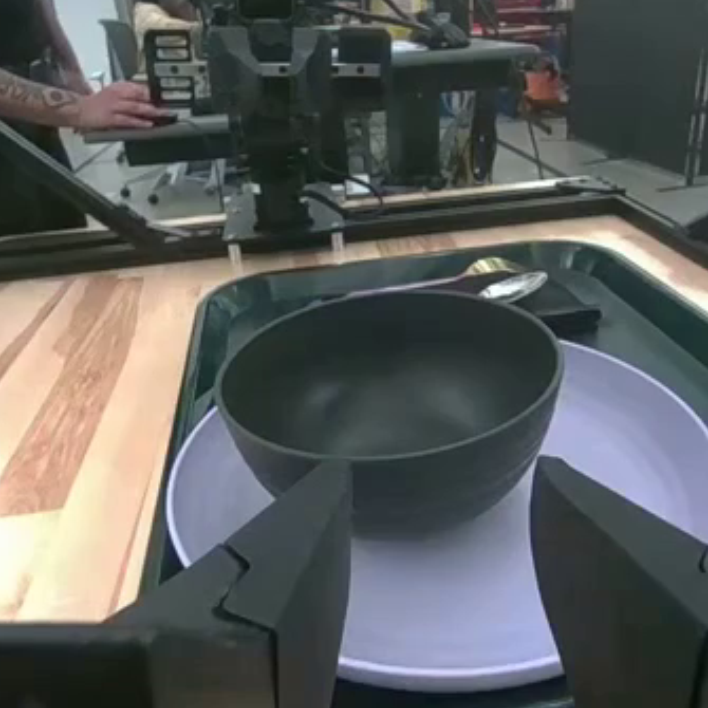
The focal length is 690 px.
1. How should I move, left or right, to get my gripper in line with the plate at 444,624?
right
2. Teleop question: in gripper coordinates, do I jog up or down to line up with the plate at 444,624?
down
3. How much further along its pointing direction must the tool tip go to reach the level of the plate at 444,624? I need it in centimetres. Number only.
11.7
